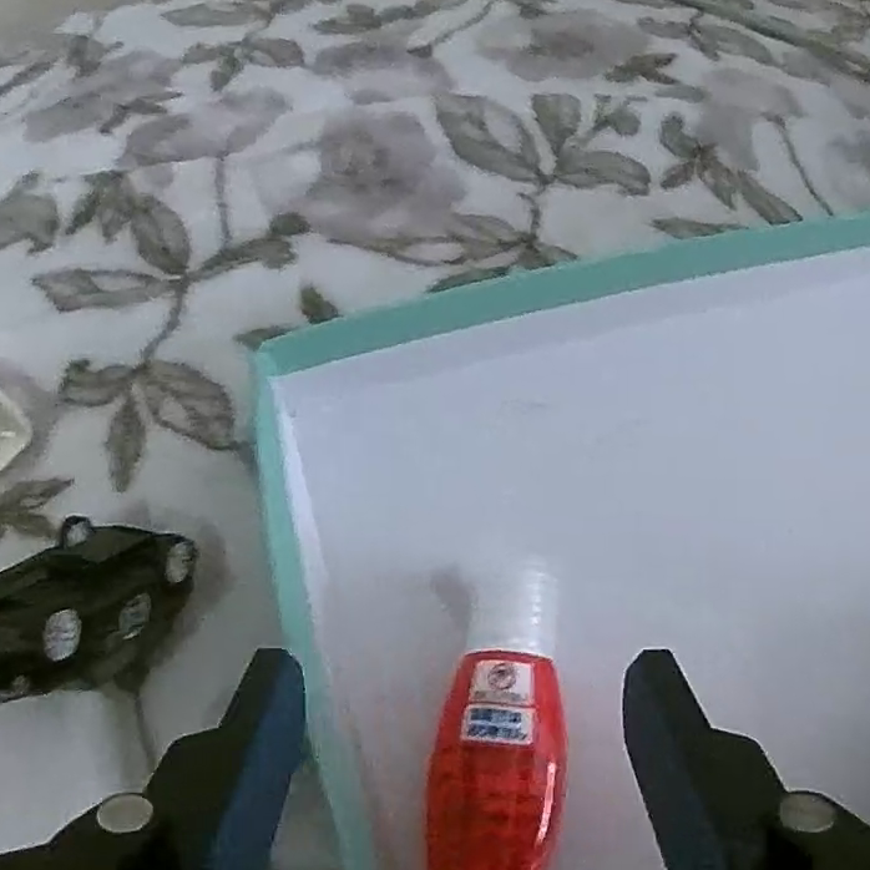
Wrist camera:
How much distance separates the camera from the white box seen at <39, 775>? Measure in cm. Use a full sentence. The white box seen at <39, 775> lies at roughly 14 cm from the camera.
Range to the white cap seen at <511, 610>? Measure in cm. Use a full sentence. The distance between the lens and the white cap seen at <511, 610> is 16 cm.
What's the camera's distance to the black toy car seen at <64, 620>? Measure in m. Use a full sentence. The black toy car seen at <64, 620> sits 0.13 m from the camera.
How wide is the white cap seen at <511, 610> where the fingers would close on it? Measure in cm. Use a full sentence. To fit around the white cap seen at <511, 610>, the fingers should spread 2 cm.
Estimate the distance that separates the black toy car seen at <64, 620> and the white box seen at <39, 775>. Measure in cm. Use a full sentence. The white box seen at <39, 775> lies at a distance from the black toy car seen at <64, 620> of about 4 cm.
